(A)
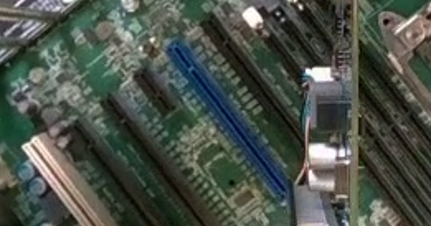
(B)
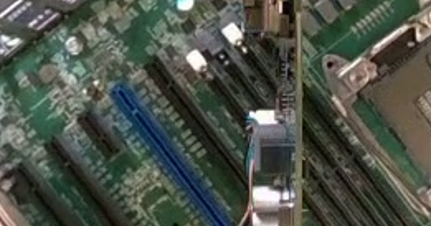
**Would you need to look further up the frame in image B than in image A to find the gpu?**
no

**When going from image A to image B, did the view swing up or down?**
up

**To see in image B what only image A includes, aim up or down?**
down

